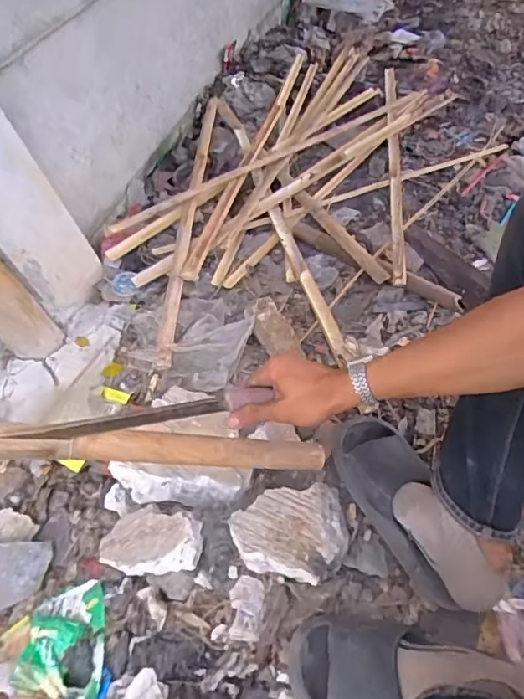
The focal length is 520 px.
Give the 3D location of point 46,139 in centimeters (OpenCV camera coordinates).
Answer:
(-44.1, -43.5, 106.7)

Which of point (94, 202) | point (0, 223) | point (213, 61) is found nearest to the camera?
point (0, 223)

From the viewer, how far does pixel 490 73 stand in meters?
1.390

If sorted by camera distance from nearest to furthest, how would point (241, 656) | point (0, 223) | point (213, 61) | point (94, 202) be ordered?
1. point (241, 656)
2. point (0, 223)
3. point (94, 202)
4. point (213, 61)

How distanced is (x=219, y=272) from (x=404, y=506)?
629 mm

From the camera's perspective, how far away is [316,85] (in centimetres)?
151.7

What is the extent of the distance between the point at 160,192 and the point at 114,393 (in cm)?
57.4

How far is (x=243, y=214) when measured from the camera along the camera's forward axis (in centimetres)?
117.5

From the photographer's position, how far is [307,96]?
59.81 inches

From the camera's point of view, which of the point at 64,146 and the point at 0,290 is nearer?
the point at 0,290

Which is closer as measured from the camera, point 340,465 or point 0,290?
point 340,465

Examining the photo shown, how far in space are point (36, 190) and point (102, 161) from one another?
28.6 cm

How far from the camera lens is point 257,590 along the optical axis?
77.7 centimetres

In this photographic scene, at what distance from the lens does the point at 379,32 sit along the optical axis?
1585 mm

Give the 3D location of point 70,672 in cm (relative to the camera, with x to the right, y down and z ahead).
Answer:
(-25.8, 43.7, 80.3)

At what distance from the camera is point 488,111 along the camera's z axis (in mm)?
1294

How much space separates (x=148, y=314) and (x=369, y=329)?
47.0 cm

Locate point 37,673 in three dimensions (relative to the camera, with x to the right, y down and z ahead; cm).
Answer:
(-30.4, 43.8, 80.7)

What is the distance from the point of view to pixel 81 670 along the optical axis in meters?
0.804

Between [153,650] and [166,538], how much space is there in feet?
0.452

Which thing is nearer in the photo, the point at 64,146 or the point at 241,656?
the point at 241,656

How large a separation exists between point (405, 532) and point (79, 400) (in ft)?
2.087

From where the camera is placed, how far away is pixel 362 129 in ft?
4.271
